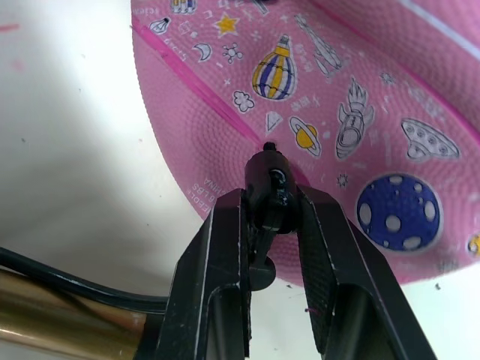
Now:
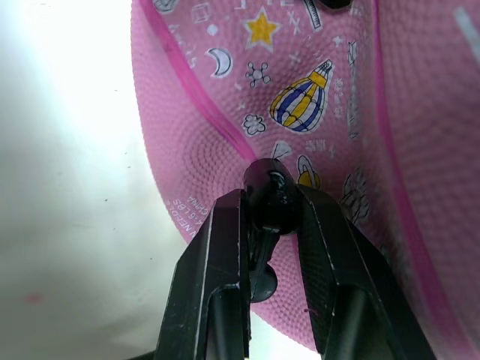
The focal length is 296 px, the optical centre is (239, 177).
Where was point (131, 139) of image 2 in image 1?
[128, 164]
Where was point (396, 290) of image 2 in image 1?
on the gripper
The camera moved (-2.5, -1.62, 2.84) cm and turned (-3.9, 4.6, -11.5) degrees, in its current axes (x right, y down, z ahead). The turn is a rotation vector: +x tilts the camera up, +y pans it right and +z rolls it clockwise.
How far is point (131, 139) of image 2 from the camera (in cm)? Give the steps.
In image 1: (128, 164)
Lens distortion: small
Without the rotation = (128, 164) rotated by (3.9, -4.6, 11.5) degrees = (106, 118)
Parallax in x = 106 - 131 = -25 px
Pixels from centre = 106 - 239 = -133 px
Depth = (focal length × move right - pixels from centre × move ahead) / parallax = (296 × (-2.5) - (-133) × 2.84) / (-25) = (-740 - (-377.72)) / (-25) = -362.28 / (-25) = 14.5 cm
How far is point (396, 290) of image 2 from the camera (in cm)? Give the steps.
In image 1: it moves with the camera, so can't triangulate
Depth ≈ 6.0 cm
